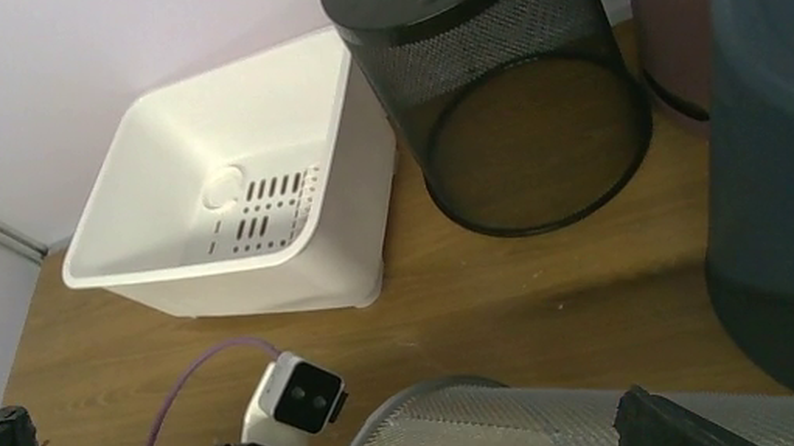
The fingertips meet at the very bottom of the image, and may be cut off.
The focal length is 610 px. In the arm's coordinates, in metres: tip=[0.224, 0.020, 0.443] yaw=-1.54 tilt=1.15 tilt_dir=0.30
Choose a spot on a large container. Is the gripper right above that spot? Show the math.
Large container: at (766, 143)
Spot straight below the gripper: below the picture
Offset right in the picture ≈ 0.115 m
Offset up in the picture ≈ 0.153 m
Picture right, in the arm's axes = (cos(yaw), sin(yaw)) = (cos(-1.54), sin(-1.54)) = (0.031, -1.000)
Picture up, in the arm's axes = (-sin(yaw), cos(yaw)) = (1.000, 0.031)
Move = offset right × picture right + offset up × picture up = 0.115 × (0.031, -1.000) + 0.153 × (1.000, 0.031) = (0.157, -0.110) m
Goal = tip + move = (0.224, 0.020) + (0.157, -0.110) = (0.381, -0.090) m
Distance to move = √(0.157² + (-0.110)²) = 0.192 m
Lined up (within 0.02 m)? 0.192 ≥ 0.02, so no
